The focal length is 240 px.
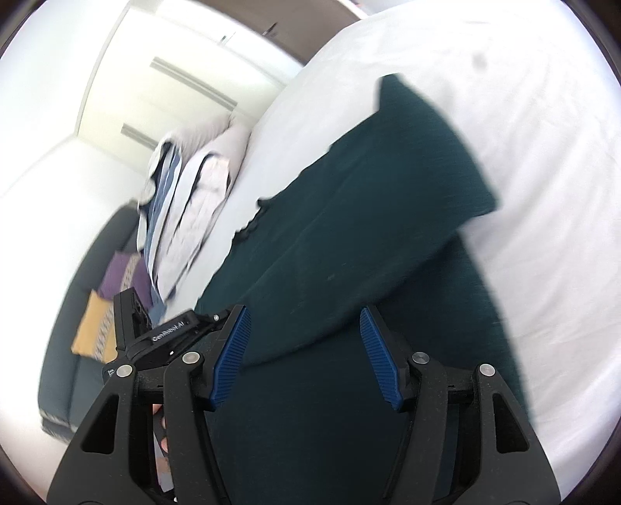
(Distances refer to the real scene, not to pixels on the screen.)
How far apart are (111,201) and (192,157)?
1769 mm

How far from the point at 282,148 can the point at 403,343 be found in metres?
0.51

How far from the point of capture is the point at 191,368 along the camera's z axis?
0.229ft

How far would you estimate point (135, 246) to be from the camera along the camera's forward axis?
4.902ft

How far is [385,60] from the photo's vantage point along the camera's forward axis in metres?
0.30

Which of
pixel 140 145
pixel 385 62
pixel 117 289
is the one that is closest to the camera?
pixel 385 62

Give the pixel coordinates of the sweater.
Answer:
(349, 241)

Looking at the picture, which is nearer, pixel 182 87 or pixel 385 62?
pixel 385 62

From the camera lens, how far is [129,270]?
1.23 metres

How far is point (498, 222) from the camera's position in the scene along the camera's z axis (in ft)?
0.36

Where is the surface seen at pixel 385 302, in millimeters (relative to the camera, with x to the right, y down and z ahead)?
(53, 33, 155)

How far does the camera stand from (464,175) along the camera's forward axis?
5.36 inches

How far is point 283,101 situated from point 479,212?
3.154ft

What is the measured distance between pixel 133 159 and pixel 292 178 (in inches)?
102.85

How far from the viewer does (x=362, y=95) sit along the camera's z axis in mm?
315

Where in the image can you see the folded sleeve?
(427, 163)

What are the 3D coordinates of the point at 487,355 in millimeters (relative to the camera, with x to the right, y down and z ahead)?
(91, 52, 88)

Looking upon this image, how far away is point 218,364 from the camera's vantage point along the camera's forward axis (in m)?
0.07

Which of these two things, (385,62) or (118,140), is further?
(118,140)
